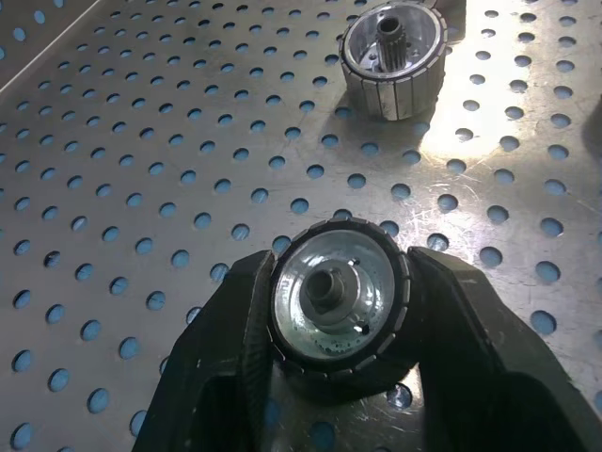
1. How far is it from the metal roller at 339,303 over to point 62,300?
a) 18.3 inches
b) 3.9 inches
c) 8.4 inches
b)
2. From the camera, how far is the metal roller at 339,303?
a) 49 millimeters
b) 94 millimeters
b)
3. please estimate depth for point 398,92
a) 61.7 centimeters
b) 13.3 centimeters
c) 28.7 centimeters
b)
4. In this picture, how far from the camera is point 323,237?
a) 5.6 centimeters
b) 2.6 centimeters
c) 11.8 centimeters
c)
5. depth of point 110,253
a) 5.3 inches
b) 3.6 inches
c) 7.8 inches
a)
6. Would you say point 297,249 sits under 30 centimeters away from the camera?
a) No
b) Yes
b)
